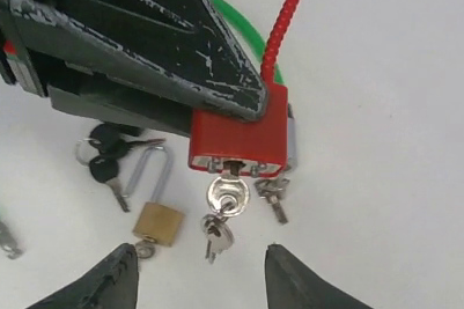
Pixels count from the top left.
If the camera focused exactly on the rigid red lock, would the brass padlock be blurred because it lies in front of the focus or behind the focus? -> behind the focus
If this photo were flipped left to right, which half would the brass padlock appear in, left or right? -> right
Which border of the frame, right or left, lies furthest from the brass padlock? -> right
